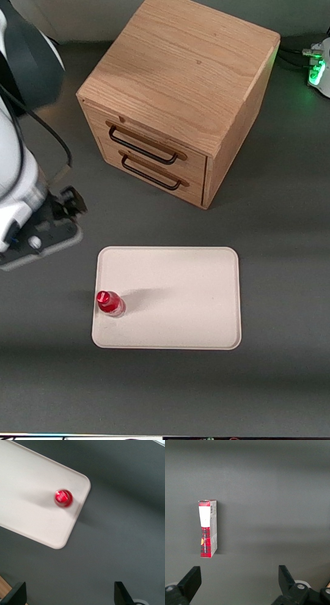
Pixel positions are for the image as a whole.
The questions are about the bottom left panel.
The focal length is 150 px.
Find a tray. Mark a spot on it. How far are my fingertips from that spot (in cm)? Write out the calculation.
Where the fingertips would meet: at (68, 584), depth ≈ 15.5 cm
Tray: at (10, 491), depth ≈ 49.3 cm
Forward = object depth − fingertip depth = 49.3 − 15.5 = 33.8 cm
Right of the fingertips ≈ -21.5 cm
Down from the fingertips ≈ -19.4 cm
Distance = √(forward² + right² + down²) = √(33.8² + (-21.5)² + (-19.4)²) = 44.5 cm
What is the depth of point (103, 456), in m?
0.49
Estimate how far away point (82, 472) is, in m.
0.50
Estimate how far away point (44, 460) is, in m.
0.48
